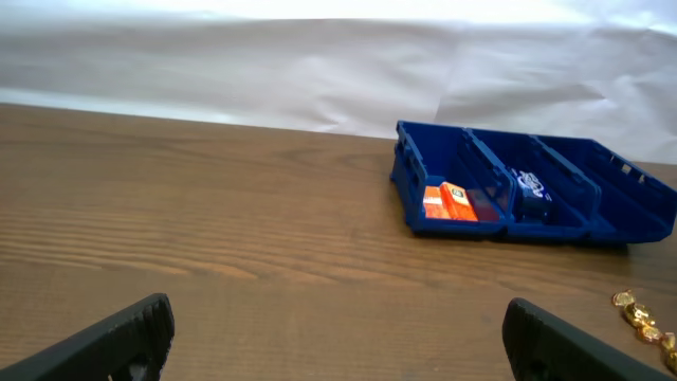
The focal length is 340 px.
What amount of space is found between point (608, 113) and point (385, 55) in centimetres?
40.4

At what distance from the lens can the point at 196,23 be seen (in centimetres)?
50.4

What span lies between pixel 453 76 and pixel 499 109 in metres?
0.106

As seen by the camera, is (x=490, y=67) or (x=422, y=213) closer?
(x=422, y=213)

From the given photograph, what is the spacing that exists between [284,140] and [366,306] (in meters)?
0.350

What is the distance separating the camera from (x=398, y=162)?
45.5 centimetres

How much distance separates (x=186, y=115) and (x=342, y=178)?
11.83 inches

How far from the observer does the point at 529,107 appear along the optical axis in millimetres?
575

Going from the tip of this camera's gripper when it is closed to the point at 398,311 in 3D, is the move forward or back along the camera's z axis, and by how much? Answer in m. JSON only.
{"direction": "forward", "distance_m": 0.214}

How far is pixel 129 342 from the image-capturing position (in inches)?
3.22

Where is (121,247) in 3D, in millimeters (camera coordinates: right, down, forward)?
(-208, 55, 338)

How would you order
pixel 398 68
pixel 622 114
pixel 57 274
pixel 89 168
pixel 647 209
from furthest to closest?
pixel 622 114 → pixel 398 68 → pixel 89 168 → pixel 647 209 → pixel 57 274

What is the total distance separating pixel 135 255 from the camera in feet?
1.089

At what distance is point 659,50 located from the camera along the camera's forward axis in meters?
0.530

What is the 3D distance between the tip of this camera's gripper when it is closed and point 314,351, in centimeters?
19.5

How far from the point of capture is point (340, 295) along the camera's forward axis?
0.319 meters

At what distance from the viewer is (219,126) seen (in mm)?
598

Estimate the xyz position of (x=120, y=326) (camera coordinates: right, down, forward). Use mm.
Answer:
(-49, 31, 79)

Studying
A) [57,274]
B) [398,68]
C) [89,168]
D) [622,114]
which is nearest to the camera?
[57,274]

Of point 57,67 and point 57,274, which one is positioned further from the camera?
point 57,67

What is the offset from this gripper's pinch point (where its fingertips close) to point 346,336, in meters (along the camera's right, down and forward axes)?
(0.013, 0.084, 0.187)

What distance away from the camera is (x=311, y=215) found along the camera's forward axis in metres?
0.416

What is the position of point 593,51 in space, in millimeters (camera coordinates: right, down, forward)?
(408, -217, 527)

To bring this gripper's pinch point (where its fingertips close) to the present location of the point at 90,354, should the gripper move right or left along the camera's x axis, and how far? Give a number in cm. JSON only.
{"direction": "left", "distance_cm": 5.0}

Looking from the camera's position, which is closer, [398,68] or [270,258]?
[270,258]

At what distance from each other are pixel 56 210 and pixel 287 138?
33.1 centimetres

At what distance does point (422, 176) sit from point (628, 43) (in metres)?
0.445
